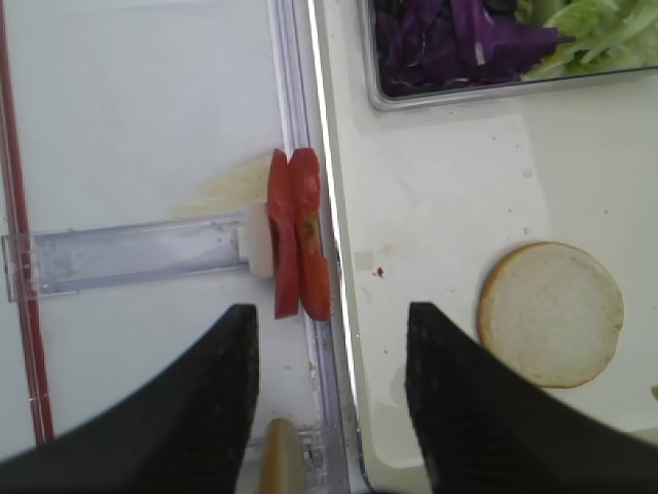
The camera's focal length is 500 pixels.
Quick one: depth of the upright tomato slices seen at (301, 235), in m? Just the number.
0.252
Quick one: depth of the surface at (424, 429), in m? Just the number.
0.105
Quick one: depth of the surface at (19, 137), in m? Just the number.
0.297
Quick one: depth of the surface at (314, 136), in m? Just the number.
0.309
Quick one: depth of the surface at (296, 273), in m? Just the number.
0.252
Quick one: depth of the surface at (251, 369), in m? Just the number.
0.110
